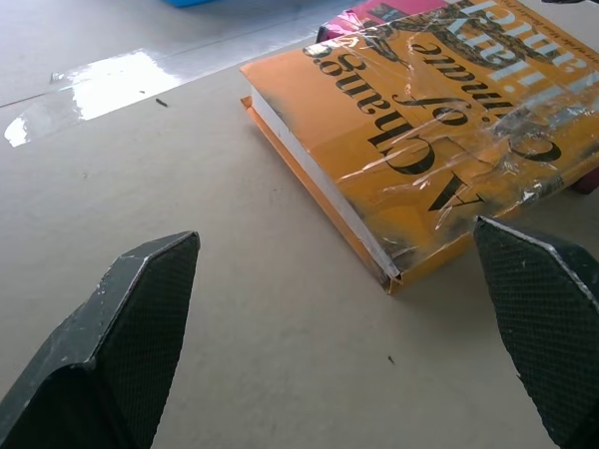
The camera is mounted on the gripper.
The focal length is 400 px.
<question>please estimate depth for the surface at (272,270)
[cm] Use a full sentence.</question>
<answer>By my estimate, the surface at (272,270) is 15.4 cm from the camera.</answer>
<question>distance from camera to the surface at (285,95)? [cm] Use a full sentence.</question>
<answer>The photo places the surface at (285,95) at a depth of 19.3 cm.</answer>
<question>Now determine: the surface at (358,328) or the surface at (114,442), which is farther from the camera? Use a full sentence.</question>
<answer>Of the pair the surface at (358,328) and the surface at (114,442), the one farther out is the surface at (358,328).</answer>
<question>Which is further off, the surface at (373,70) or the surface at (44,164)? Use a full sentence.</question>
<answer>When the surface at (373,70) and the surface at (44,164) are compared by camera distance, the farther is the surface at (373,70).</answer>
